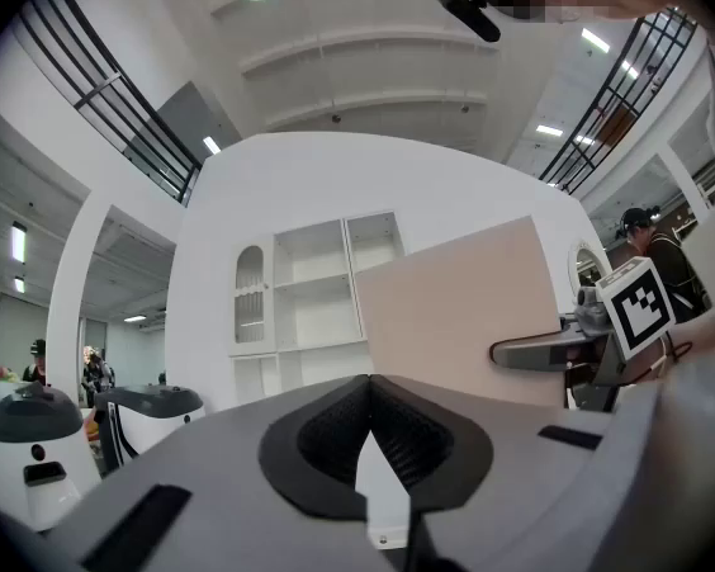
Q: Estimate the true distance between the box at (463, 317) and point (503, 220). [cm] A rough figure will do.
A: Best guess: 138 centimetres.
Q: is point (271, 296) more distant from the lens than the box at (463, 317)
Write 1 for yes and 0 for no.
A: 1
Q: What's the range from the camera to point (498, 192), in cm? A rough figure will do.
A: Roughly 116 centimetres.
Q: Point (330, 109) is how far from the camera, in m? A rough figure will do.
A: 3.06 metres or so.
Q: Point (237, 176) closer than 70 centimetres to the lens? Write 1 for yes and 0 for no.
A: 0
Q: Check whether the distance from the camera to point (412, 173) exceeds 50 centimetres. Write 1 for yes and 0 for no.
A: 1
